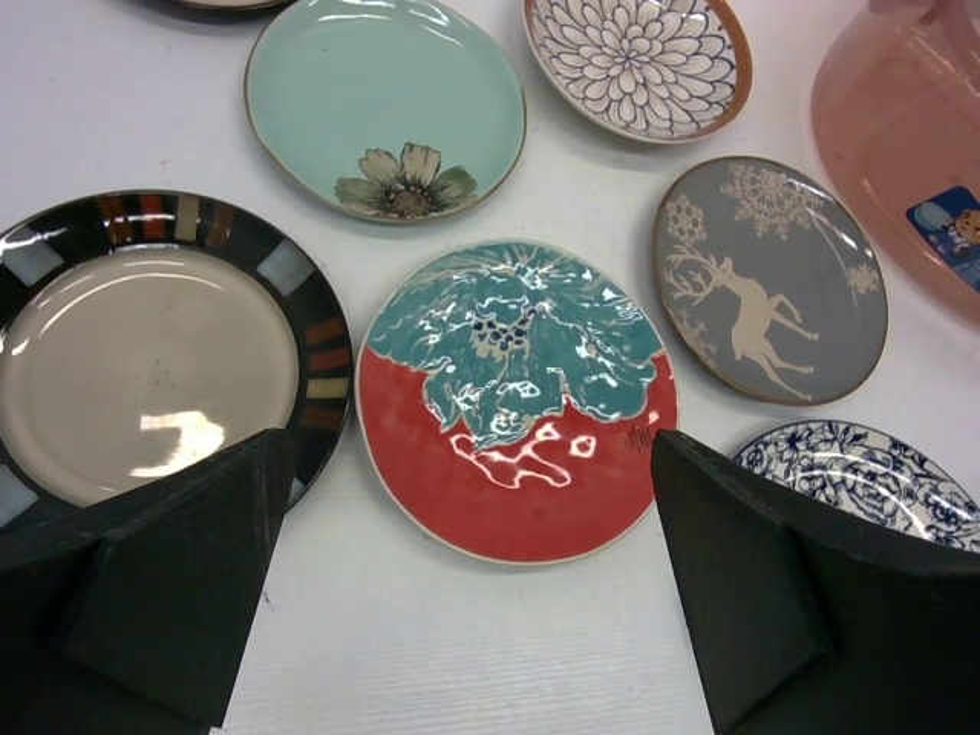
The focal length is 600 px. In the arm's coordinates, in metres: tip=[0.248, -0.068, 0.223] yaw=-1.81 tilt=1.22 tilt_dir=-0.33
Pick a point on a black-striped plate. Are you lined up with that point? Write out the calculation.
Black-striped plate: pixel (49, 253)
Going straight down, the gripper lands at: (390, 518)
Error right in the picture ≈ -0.201 m
Error up in the picture ≈ 0.139 m
Picture right, in the arm's axes = (cos(yaw), sin(yaw)) = (cos(-1.81), sin(-1.81)) = (-0.237, -0.972)
Picture up, in the arm's axes = (-sin(yaw), cos(yaw)) = (0.972, -0.237)
Move = error right × picture right + error up × picture up = -0.201 × (-0.237, -0.972) + 0.139 × (0.972, -0.237) = (0.183, 0.162) m
New position = tip + move = (0.248, -0.068) + (0.183, 0.162) = (0.431, 0.094) m
Distance to move = √(0.183² + 0.162²) = 0.244 m
Lined up (within 0.02 m)? 0.244 ≥ 0.02, so no
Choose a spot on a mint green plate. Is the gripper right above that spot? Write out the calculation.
Mint green plate: pixel (386, 103)
Going straight down, the gripper lands at: (390, 518)
Error right in the picture ≈ -0.019 m
Error up in the picture ≈ 0.291 m
Picture right, in the arm's axes = (cos(yaw), sin(yaw)) = (cos(-1.81), sin(-1.81)) = (-0.237, -0.972)
Picture up, in the arm's axes = (-sin(yaw), cos(yaw)) = (0.972, -0.237)
Move = error right × picture right + error up × picture up = -0.019 × (-0.237, -0.972) + 0.291 × (0.972, -0.237) = (0.287, -0.050) m
New position = tip + move = (0.248, -0.068) + (0.287, -0.050) = (0.535, -0.118) m
Distance to move = √(0.287² + (-0.050)²) = 0.291 m
Lined up (within 0.02 m)? 0.291 ≥ 0.02, so no
